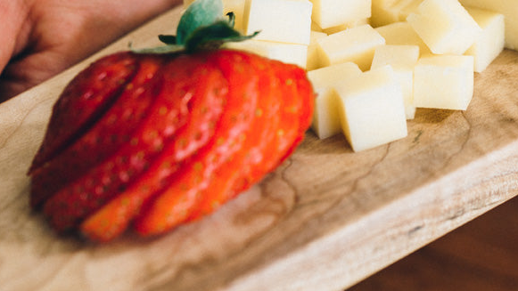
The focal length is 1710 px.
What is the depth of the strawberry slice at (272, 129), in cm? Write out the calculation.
Endpoints: (255, 55), (244, 188)
True span ≈ 3.5 cm
Apparent span = √((255 − 244)² + (188 − 55)²) = 133 px
Depth = focal length × true span / apparent span = 1710 × 3.5 / 133 = 45.0 cm
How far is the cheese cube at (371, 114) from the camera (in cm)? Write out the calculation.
Endpoints: (362, 73), (382, 144)
True span ≈ 2.0 cm
Apparent span = √((382 − 362)² + (144 − 73)²) = 74 px
Depth = focal length × true span / apparent span = 1710 × 2.0 / 74 = 46.2 cm
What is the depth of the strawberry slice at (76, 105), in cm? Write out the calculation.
Endpoints: (138, 56), (29, 170)
True span ≈ 4.0 cm
Apparent span = √((138 − 29)² + (170 − 56)²) = 158 px
Depth = focal length × true span / apparent span = 1710 × 4.0 / 158 = 43.3 cm
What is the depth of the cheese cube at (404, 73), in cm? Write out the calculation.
Endpoints: (412, 45), (408, 119)
True span ≈ 2.0 cm
Apparent span = √((412 − 408)² + (119 − 45)²) = 74 px
Depth = focal length × true span / apparent span = 1710 × 2.0 / 74 = 46.2 cm
